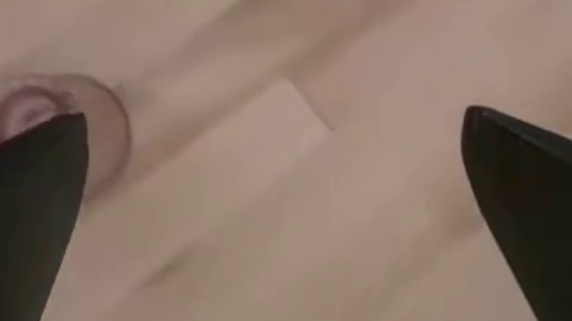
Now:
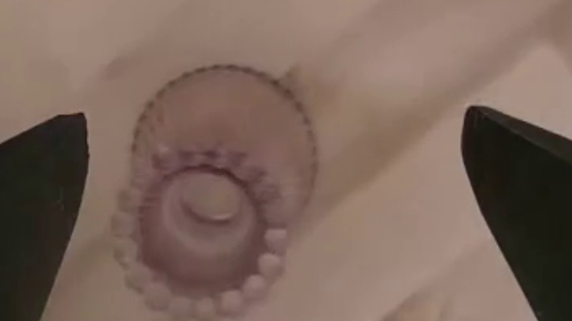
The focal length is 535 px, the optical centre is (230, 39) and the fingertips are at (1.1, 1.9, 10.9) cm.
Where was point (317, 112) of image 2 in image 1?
[135, 112]
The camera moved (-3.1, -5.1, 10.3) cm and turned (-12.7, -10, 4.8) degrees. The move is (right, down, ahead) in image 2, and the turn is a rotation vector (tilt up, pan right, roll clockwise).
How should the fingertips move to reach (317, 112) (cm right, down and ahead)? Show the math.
In image 1: (135, 112)
Lens distortion: small
With the camera's turn undone = (135, 112) rotated by (12.7, 10, -4.8) degrees = (231, -4)
Shift in y = -4 - 112 = -116 px
Pixels from centre = -4 - 39 = -43 px
Depth = (focal length × move down - pixels from centre × move ahead) / shift = (535 × (-5.1) - (-43) × 10.3) / (-116) = (-2728.5 - (-442.9)) / (-116) = -2285.6 / (-116) = 19.7 cm
Right of the camera = (x - centre x) × depth / focal length = (317 - 230) × 19.7 / 535 = 3.2 cm
Down from the camera = (y - centre y) × depth / focal length = (112 - 39) × 19.7 / 535 = 2.7 cm
From the fingertips = (right, down, depth) - fingertips = (3.2, 2.7, 19.7) - (1.1, 1.9, 10.9) = (2.1, 0.8, 8.8) cm
Between the fingers? no
